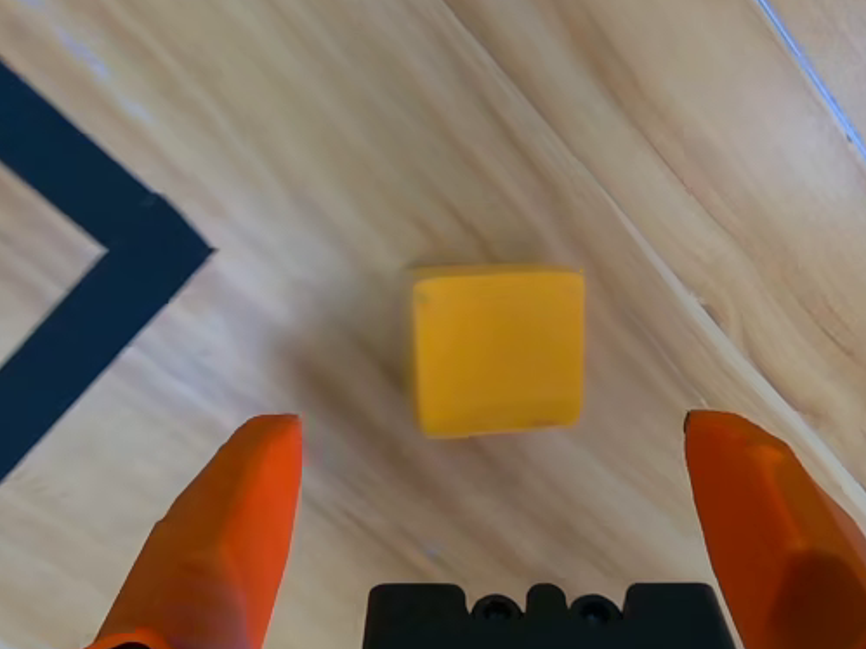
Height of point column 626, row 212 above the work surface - 0 inches.
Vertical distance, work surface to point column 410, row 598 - 5 inches.
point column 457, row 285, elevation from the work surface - 1 inch.
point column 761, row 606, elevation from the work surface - 4 inches.
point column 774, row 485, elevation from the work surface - 4 inches.
